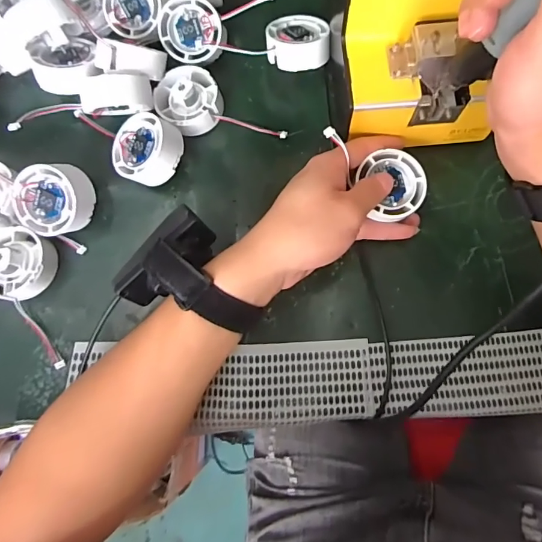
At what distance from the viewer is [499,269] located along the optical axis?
32.8 centimetres

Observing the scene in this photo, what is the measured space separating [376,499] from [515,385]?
230 millimetres

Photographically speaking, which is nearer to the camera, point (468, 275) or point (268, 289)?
point (268, 289)

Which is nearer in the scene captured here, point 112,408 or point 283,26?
point 112,408

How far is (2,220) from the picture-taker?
361 mm

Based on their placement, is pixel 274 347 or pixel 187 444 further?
pixel 187 444

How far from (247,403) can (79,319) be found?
0.493ft

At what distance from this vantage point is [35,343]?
35.0 cm

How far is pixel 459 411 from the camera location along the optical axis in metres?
0.313

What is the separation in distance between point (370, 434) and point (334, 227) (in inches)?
12.72

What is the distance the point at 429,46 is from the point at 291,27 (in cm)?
14.0

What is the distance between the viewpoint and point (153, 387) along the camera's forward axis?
27.2cm

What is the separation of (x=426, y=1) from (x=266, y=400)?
302 mm

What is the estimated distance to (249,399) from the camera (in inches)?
12.75

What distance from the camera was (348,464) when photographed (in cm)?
48.7

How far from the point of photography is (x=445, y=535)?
43.3cm

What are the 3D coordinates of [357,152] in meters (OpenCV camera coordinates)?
(0.065, -0.089, 0.305)

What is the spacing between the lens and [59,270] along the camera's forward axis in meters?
0.365

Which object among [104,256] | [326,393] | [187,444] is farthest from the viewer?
[187,444]

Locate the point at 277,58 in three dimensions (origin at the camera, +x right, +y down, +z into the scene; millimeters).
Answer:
(5, -181, 345)

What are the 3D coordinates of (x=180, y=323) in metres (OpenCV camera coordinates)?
(-0.054, 0.031, 0.272)

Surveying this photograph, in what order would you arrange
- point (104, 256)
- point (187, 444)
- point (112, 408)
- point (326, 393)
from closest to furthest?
point (112, 408) → point (326, 393) → point (104, 256) → point (187, 444)

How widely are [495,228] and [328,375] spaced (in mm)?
181
